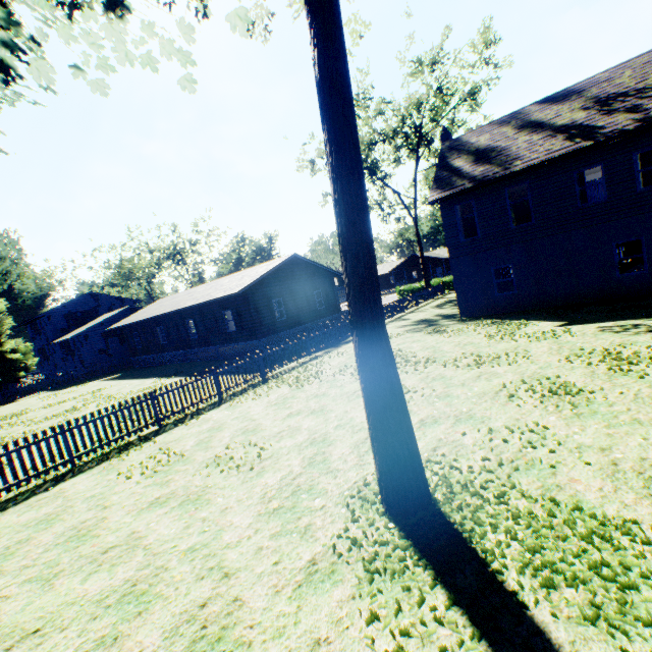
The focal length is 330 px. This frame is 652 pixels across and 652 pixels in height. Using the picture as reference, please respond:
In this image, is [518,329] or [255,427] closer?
[255,427]

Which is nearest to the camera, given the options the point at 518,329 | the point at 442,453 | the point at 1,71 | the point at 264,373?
the point at 442,453

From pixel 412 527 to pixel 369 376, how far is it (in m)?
2.04

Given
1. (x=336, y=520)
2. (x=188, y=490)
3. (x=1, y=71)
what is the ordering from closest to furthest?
(x=336, y=520) → (x=188, y=490) → (x=1, y=71)

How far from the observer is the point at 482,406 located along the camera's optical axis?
7211mm

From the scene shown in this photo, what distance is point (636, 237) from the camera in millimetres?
14227

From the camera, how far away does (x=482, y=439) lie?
592 cm

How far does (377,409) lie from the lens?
14.2 ft

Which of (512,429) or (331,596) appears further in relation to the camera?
(512,429)

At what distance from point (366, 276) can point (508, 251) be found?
16.2 m

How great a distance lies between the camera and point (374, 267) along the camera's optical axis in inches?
165

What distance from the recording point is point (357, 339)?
4.33m

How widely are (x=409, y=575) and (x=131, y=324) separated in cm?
3558

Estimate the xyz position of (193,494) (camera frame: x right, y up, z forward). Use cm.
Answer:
(-256, -325, 629)

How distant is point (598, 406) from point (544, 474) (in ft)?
8.35

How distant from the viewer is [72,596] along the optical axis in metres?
4.38

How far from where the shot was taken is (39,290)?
76812mm

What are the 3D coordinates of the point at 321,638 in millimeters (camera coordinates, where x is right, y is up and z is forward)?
(-44, -3001, 3133)

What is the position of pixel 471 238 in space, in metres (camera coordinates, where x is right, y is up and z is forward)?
(7.99, 4.80, 17.95)

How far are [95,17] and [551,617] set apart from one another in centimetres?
1324

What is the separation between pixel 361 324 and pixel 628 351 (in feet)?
28.0

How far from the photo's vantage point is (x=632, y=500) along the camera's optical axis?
3.89 m

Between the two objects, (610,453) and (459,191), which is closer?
(610,453)
